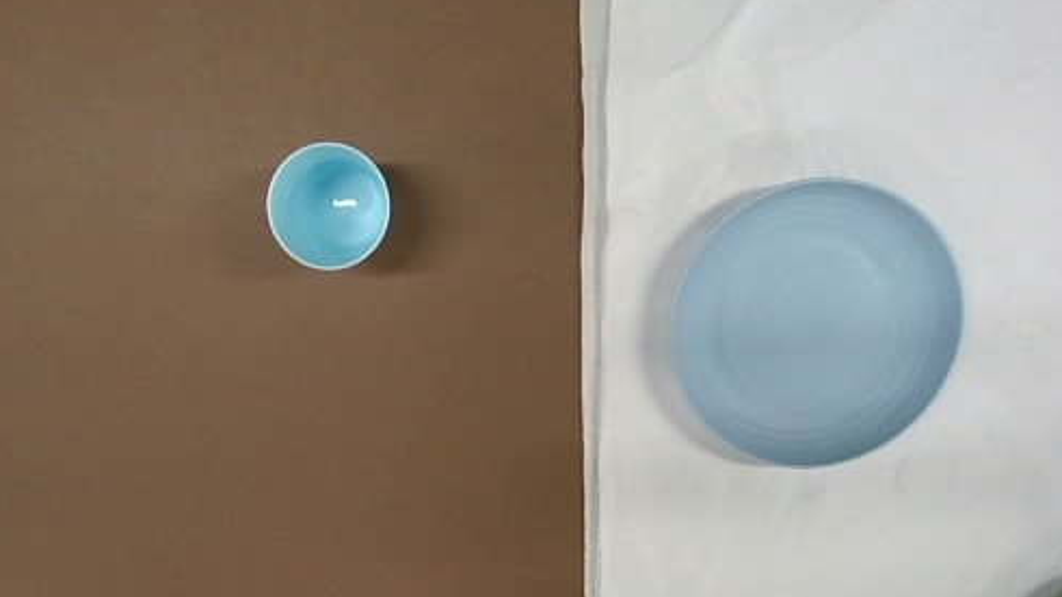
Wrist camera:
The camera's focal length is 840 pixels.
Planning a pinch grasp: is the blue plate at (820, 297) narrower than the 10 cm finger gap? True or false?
False
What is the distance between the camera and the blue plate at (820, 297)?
Roughly 583 mm.
